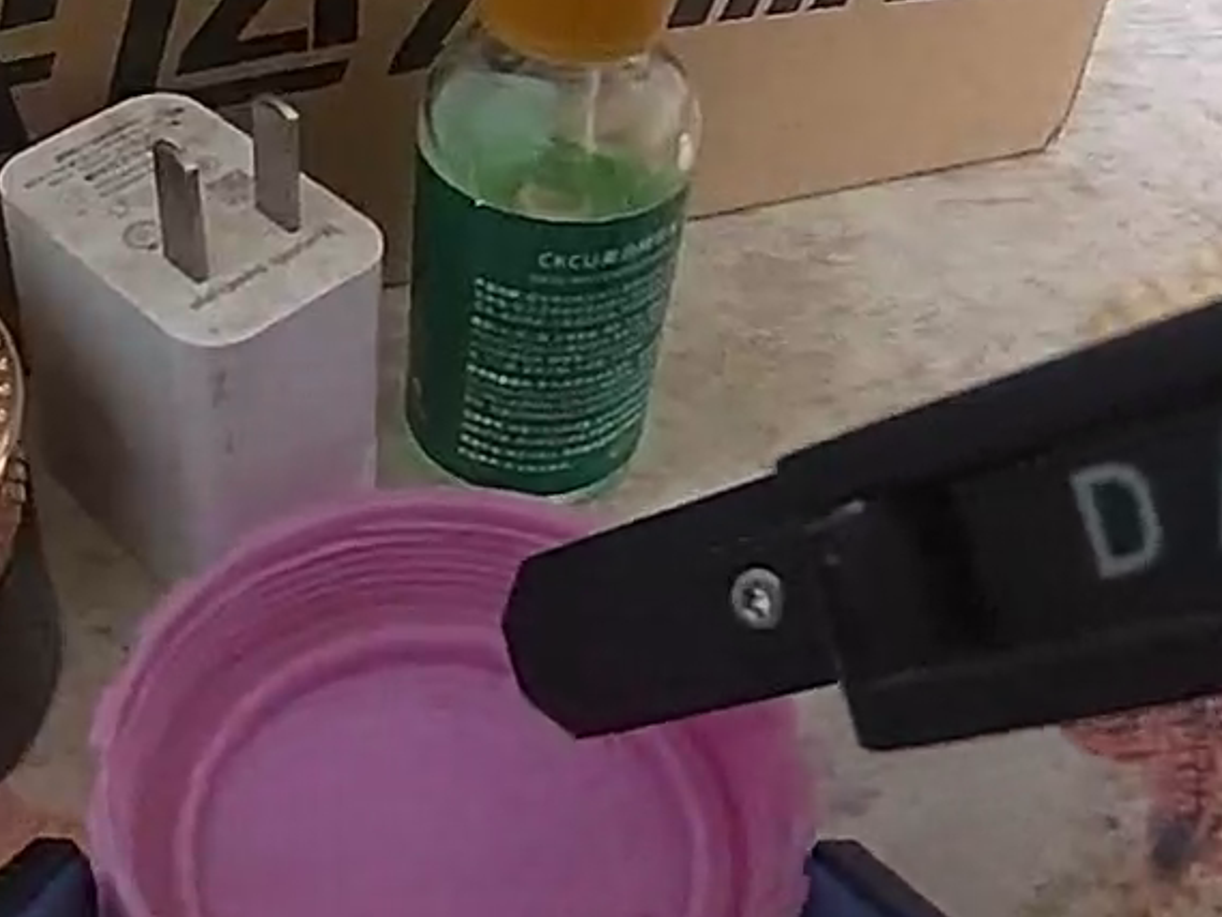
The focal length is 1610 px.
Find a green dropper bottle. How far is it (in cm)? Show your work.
Location: (557, 192)
Edge pixels: (424, 91), (698, 128)
Size in the image = √((698 − 424)² + (128 − 91)²) = 276 px
Actual size ≈ 3.2 cm
Distance from the camera = focal length × actual size / size in the image = 1610 × 3.2 / 276 = 18.7 cm
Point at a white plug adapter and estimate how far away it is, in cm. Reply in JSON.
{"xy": [205, 318], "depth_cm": 16.6}
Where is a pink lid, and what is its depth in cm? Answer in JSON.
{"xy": [449, 857], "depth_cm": 15.4}
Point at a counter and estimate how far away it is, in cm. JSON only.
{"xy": [1175, 750], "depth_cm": 19.3}
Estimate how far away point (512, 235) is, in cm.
18.0
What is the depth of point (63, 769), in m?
0.184
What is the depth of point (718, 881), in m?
0.148
